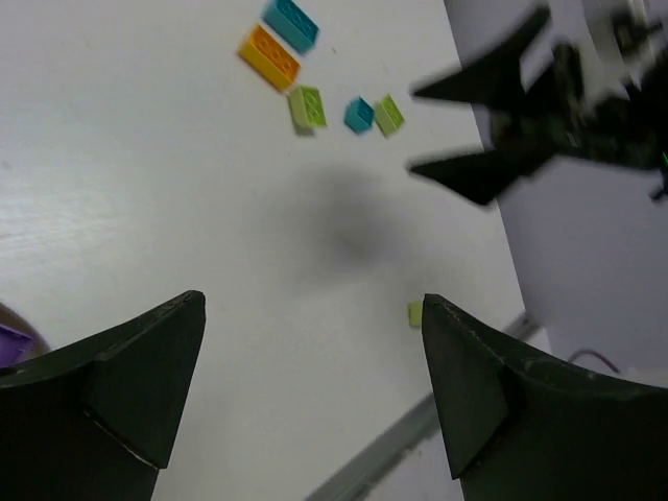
> Estimate the camera's range to the orange-yellow brick. I need it in millimeters.
428 millimeters
> so is the orange-yellow brick left of the tool tip or what
Write 1 for yes and 0 for no.
1
